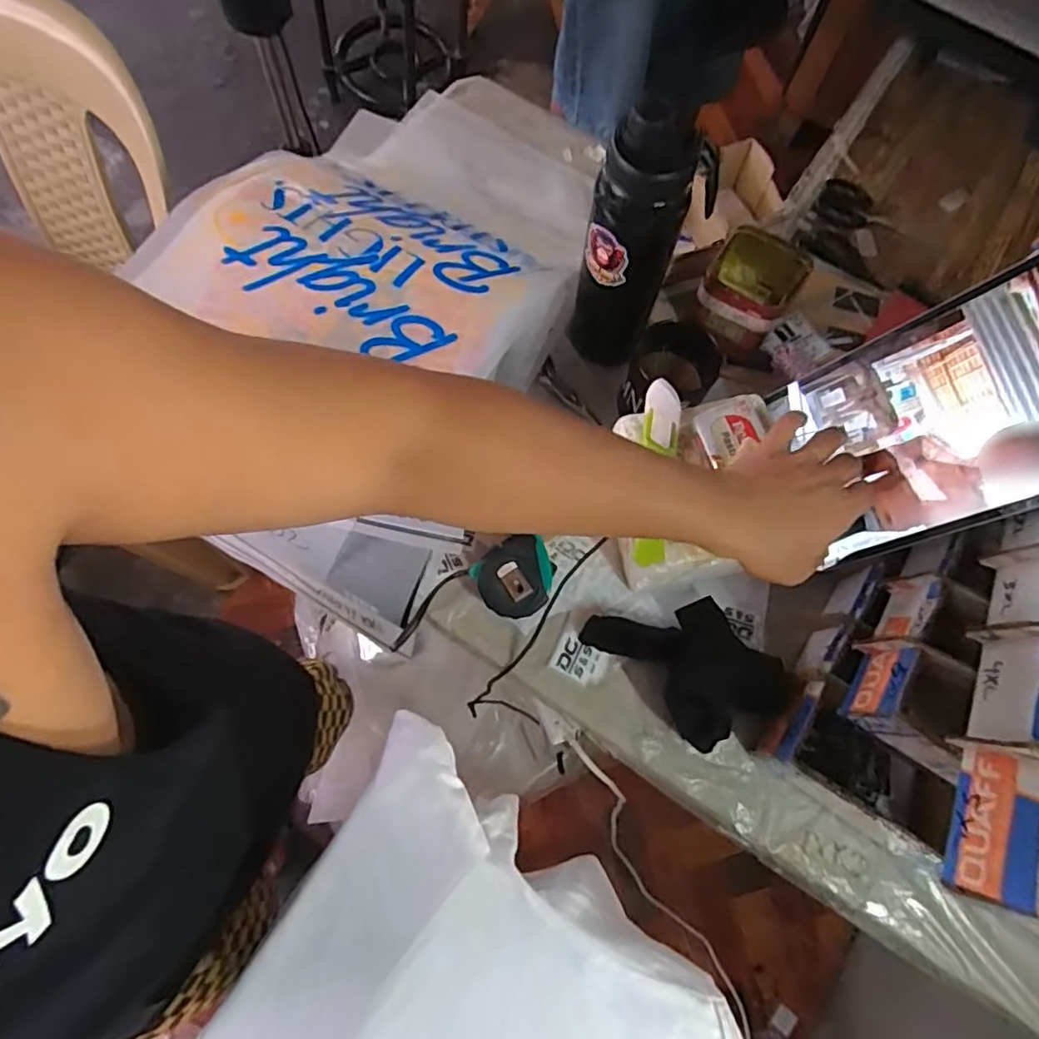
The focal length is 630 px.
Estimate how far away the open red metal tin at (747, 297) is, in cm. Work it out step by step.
Edge pixels: (790, 243), (719, 346)
Real size ≈ 13.3 cm
Size in the image = √((790 − 719)² + (346 − 243)²) = 125 px
Distance from the camera = focal length × real size / size in the image = 630 × 13.3 / 125 = 67.0 cm
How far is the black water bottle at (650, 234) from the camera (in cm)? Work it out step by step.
Edge pixels: (686, 114), (574, 350)
Real size ≈ 22.4 cm
Size in the image = √((686 − 574)² + (350 − 114)²) = 261 px
Distance from the camera = focal length × real size / size in the image = 630 × 22.4 / 261 = 54.1 cm
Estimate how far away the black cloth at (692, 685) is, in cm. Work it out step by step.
Edge pixels: (593, 614), (726, 739)
Real size ≈ 16.2 cm
Size in the image = √((726 − 593)² + (739 − 614)²) = 183 px
Distance from the camera = focal length × real size / size in the image = 630 × 16.2 / 183 = 55.8 cm
